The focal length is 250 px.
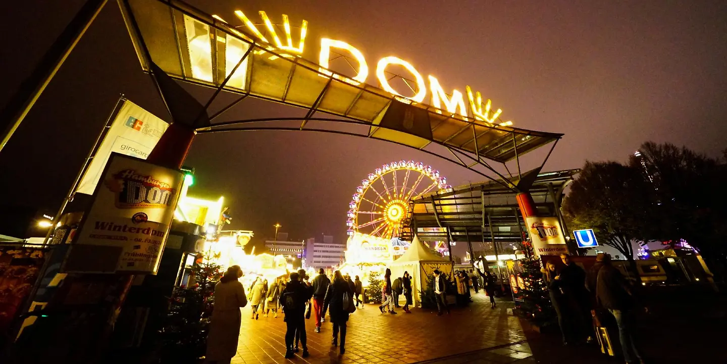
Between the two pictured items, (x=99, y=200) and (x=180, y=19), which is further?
(x=180, y=19)

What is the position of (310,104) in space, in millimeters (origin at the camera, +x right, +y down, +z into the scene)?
(-1442, -2104, 6785)

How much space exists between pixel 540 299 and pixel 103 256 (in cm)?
912

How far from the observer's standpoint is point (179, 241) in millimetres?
5762

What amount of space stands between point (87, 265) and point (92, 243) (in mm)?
265

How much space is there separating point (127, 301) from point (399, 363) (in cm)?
520

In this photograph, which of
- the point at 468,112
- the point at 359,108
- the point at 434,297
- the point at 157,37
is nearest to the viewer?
the point at 157,37

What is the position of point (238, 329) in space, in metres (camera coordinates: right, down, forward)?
(-1.96, 2.31, 3.88)

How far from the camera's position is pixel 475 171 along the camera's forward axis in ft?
28.1

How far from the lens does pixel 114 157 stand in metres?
3.56

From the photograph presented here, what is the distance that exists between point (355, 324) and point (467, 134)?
7.86 metres

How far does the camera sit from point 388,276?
41.0 ft

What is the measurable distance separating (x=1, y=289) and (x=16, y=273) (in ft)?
1.06

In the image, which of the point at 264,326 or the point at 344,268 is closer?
the point at 264,326

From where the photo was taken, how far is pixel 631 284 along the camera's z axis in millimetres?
4254

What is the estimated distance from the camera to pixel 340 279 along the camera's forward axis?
20.2 ft

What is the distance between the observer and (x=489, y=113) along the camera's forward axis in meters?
9.48

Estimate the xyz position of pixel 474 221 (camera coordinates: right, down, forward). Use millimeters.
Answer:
(9323, 3334, 20891)

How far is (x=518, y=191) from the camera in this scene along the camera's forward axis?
902 centimetres

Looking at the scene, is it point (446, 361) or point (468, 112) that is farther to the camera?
point (468, 112)

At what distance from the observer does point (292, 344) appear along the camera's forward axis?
515 centimetres

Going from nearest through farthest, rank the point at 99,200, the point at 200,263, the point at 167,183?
the point at 99,200, the point at 167,183, the point at 200,263

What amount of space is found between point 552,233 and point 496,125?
4.10 m
